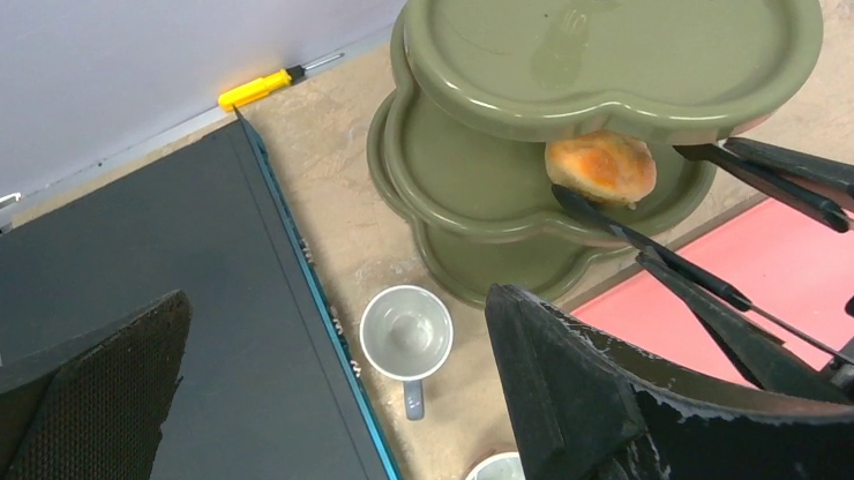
Splitting the image down the middle and listing items per half, on which half's list, left or right, does the top tier seen at (641, 34) appear?
Answer: right
To centre the top tier seen at (641, 34) in view, should the wrist camera pan right or left?
Answer: right
Which direction, right or left, do you sweep the bun-like sweet seen at (600, 164) to get it farther from the gripper, as the camera sees it?
Answer: right
If you push the bun-like sweet seen at (600, 164) sideways from its right side, as seen from the camera, does it move toward the gripper or away from the gripper?
Answer: toward the gripper
